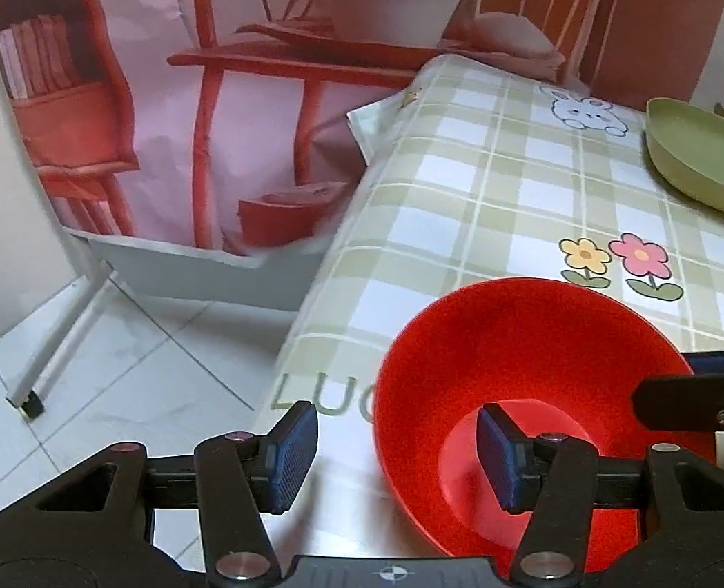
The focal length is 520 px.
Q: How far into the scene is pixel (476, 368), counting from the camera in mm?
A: Close to 188mm.
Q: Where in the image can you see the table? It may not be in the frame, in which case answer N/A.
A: (473, 212)
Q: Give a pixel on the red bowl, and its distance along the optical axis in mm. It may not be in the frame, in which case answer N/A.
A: (535, 370), 190mm
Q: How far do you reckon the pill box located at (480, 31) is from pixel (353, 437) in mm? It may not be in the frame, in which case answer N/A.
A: N/A
